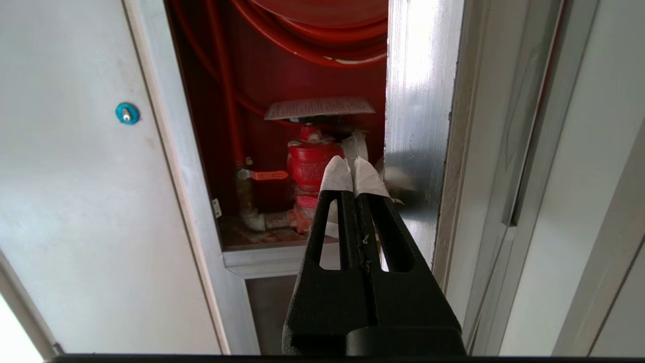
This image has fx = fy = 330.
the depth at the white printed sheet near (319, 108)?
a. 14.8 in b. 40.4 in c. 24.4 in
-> c
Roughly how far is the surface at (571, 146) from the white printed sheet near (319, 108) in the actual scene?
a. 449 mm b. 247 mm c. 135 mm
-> a
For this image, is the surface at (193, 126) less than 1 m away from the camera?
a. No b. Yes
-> b
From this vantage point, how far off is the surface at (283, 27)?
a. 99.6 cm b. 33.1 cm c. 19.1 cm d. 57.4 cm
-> d
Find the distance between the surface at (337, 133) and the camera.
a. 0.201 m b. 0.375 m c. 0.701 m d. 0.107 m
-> c
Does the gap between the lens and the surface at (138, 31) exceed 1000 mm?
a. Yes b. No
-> b
